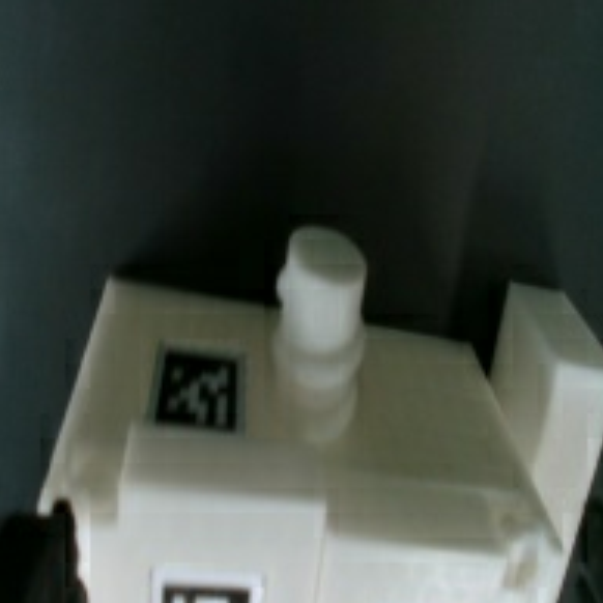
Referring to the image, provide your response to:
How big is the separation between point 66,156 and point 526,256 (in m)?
0.14

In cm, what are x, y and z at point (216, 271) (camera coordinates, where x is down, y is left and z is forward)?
(-0.5, 2.7, 15.3)

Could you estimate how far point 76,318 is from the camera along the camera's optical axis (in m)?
0.15

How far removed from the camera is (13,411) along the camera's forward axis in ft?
0.52

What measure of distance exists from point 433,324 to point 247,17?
0.276ft

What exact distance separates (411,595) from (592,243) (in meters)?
0.10

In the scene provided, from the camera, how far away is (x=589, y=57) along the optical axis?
14.9cm

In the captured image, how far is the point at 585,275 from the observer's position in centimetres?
16.9

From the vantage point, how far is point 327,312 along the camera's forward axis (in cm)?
11.7

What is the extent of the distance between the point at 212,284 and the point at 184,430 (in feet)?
0.15

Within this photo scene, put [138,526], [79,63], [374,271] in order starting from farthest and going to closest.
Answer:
[374,271] → [79,63] → [138,526]

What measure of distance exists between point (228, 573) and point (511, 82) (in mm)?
113

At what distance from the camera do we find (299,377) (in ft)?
0.40

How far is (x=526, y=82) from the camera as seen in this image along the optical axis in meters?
0.15

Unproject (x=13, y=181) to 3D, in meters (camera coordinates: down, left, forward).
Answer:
(-0.019, 0.083, 0.140)

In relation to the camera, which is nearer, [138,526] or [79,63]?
[138,526]

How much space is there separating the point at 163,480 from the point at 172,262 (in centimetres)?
5.7

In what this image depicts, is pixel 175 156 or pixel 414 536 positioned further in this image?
pixel 175 156

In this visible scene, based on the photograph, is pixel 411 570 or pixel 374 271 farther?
pixel 374 271

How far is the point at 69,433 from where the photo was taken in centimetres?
11.2

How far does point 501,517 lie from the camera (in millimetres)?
125

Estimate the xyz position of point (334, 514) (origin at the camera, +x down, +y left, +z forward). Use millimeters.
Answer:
(27, -7, 112)

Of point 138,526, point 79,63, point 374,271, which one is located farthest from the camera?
point 374,271
